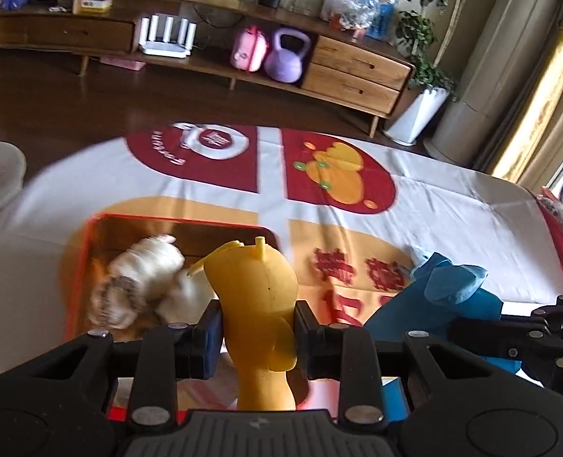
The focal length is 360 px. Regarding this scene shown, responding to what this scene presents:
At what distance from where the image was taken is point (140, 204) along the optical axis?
414mm

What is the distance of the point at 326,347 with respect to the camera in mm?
102

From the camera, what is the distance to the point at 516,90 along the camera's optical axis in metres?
1.572

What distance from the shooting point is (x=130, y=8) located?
1.400 metres

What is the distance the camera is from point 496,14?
1462mm

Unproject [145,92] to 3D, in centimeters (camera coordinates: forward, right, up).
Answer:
(156.4, -64.2, 64.8)

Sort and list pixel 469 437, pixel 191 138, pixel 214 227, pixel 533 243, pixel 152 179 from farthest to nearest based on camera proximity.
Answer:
pixel 533 243
pixel 191 138
pixel 152 179
pixel 214 227
pixel 469 437

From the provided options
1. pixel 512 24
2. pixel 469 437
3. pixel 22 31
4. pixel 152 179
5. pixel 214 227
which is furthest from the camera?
pixel 512 24

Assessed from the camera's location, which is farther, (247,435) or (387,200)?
(387,200)

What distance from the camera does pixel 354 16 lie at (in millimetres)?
1533

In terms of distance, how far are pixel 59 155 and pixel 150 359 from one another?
1347mm

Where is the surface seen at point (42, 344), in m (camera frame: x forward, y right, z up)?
(0.259, -0.209, -0.105)

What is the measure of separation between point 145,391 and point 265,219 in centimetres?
40.4

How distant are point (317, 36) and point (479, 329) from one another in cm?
165.1

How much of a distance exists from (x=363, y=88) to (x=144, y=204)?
1550 millimetres

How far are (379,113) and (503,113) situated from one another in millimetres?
734

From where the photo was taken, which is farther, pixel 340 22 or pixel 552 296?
pixel 340 22

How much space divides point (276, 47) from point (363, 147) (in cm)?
112.5

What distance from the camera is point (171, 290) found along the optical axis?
294 millimetres

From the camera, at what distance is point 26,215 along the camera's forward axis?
344 mm

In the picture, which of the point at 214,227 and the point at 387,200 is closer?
the point at 214,227

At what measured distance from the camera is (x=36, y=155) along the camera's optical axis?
1096 millimetres

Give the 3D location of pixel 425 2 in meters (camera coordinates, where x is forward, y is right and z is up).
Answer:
(1.515, 0.768, 1.163)
